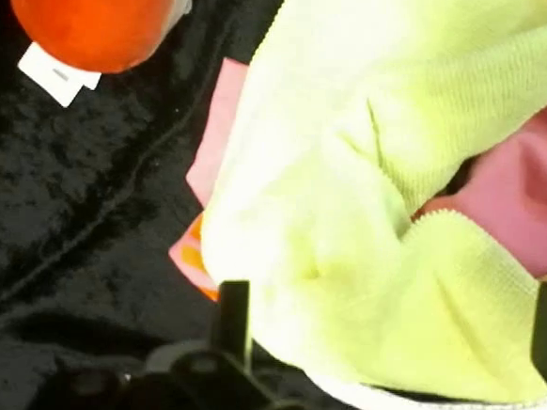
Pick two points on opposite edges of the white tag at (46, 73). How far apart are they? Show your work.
Physical size ≈ 3.6 cm
Opposite edges: (20, 61), (80, 89)
Size in the image = √((80 − 20)² + (89 − 61)²) = 66 px
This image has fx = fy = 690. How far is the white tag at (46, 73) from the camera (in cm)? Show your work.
Depth = focal length × physical size ÷ size in the image = 690 × 3.6 ÷ 66 = 37.6 cm
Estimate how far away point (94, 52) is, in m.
0.286
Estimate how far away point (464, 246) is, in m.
0.221
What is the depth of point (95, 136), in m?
0.369
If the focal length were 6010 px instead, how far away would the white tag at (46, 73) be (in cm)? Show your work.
Depth = focal length × physical size ÷ size in the image = 6010 × 3.6 ÷ 66 = 327.8 cm
